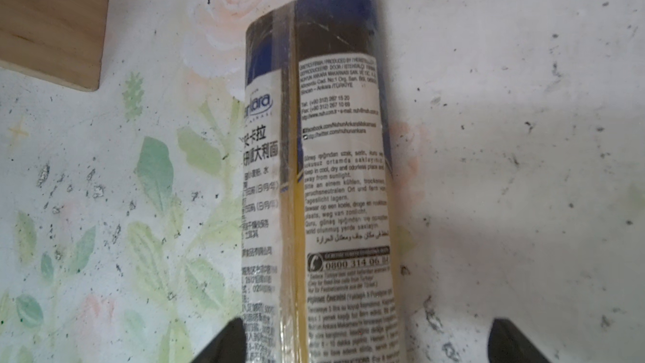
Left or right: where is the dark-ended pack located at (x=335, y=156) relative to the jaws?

The dark-ended pack located at (x=335, y=156) lies to the gripper's left.

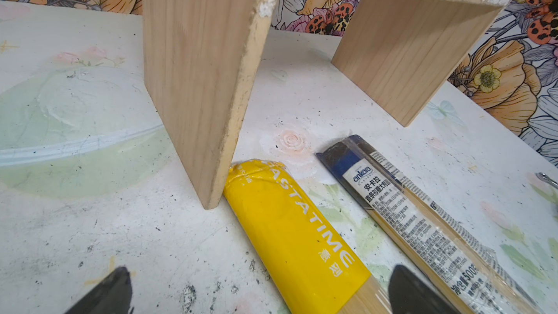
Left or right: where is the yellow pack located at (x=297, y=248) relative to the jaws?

The yellow pack located at (x=297, y=248) lies to the gripper's right.

